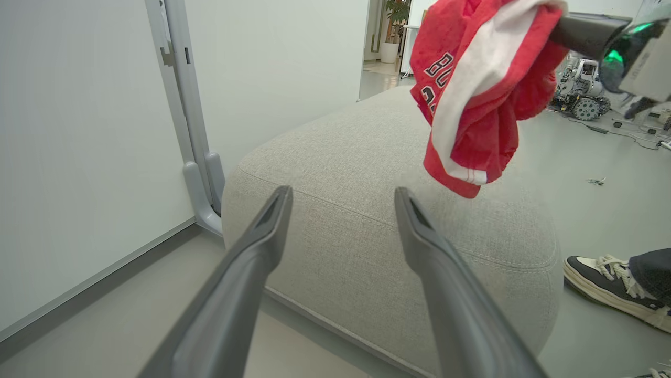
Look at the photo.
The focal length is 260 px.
the grey upright post at (175, 94) depth (from camera) (m) = 0.57
distance from camera to the wheeled machine at (577, 97) (m) = 2.22
lens-to-point (538, 145) distance (m) = 1.69
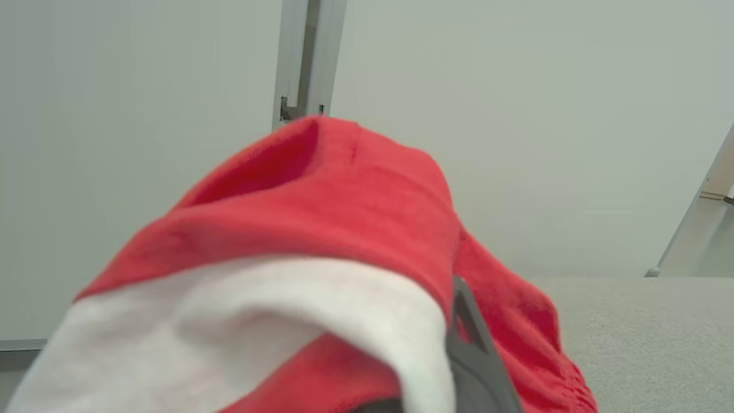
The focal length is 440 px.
point (139, 56) depth (from camera) (m) = 0.61
distance from camera to point (604, 55) (m) = 0.79
lens-to-point (527, 175) distance (m) = 0.86
